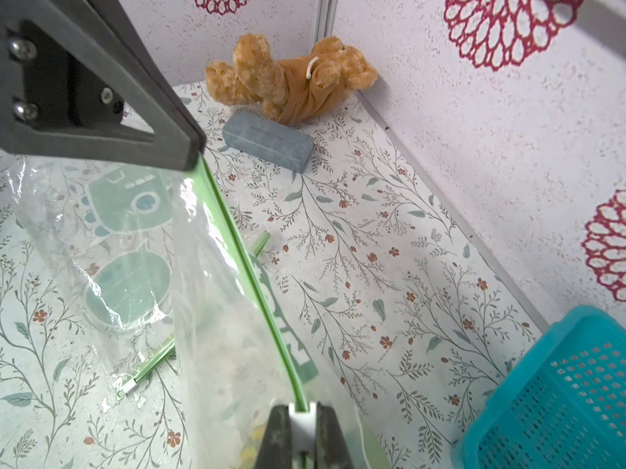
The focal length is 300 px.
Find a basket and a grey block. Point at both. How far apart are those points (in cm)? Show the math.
Basket: pixel (593, 443), depth ~ 38.6 cm
Grey block: pixel (252, 134), depth ~ 53.7 cm
Difference across the image ~ 64.2 cm
Depth difference = 53.7 - 38.6 = 15.1 cm
Total distance = sqrt(difference across the image**2 + depth difference**2) = sqrt(64.2**2 + 15.1**2) = 66.0 cm
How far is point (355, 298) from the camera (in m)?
0.450
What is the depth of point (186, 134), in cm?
11.6
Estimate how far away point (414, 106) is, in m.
0.592
